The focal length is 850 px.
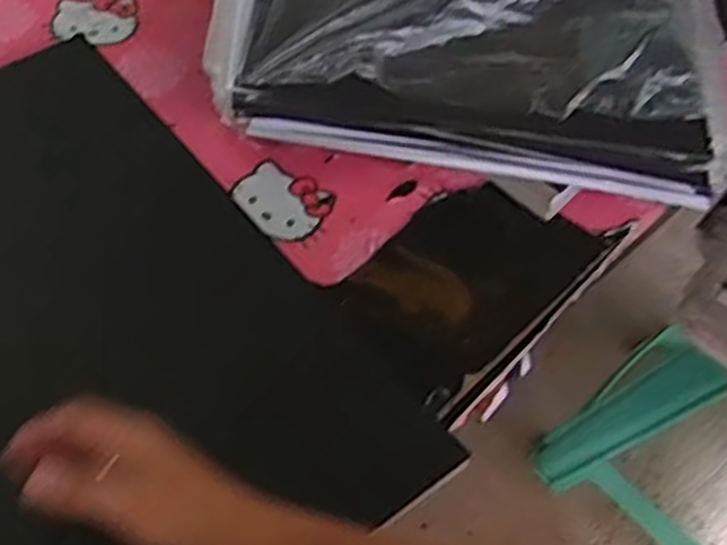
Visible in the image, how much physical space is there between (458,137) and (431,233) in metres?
0.08

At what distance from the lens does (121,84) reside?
2.451 ft

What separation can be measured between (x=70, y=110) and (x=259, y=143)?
0.18 metres

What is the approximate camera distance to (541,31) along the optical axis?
81.6 centimetres

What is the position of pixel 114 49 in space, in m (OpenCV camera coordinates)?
(-0.247, -0.222, 0.814)

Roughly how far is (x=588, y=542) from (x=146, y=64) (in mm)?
1216

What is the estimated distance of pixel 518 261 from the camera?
77.4 cm

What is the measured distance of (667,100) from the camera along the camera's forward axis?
0.77 meters

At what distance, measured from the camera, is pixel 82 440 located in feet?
1.49

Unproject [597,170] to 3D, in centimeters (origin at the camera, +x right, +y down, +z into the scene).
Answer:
(18.8, -8.5, 77.6)

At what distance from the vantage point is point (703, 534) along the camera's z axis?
1.77 meters

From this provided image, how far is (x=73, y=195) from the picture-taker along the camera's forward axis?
2.489 feet

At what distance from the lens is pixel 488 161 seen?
770 mm

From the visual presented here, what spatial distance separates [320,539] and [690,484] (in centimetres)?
149.0

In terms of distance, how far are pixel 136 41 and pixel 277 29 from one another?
0.540 feet

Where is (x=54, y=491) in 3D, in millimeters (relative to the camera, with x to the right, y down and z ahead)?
(-170, 121, 443)

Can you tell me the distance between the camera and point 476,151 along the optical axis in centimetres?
76.4

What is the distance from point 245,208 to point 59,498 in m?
0.34
